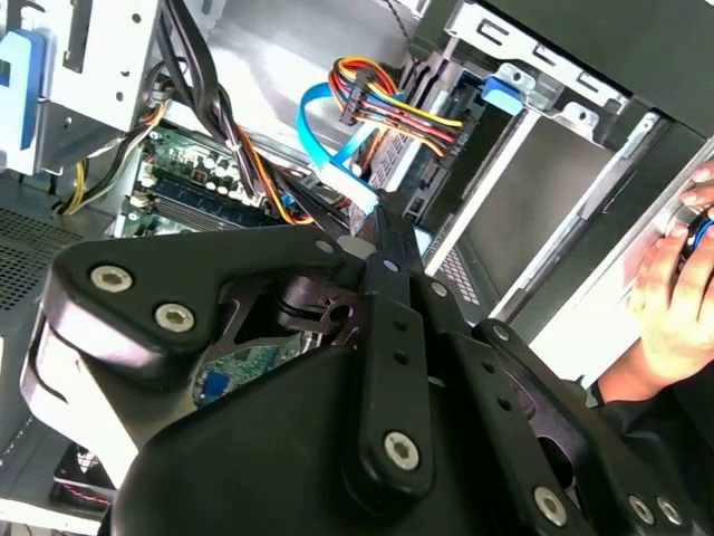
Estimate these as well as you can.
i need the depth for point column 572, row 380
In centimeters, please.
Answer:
51.0 cm.
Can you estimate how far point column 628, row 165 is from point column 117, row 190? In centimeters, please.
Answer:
35.2 cm.
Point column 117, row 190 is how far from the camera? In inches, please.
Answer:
13.9 in.
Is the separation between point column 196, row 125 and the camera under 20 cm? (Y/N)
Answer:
N.
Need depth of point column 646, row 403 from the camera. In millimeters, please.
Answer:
580 mm.
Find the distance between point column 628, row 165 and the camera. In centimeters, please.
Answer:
19.1 cm.
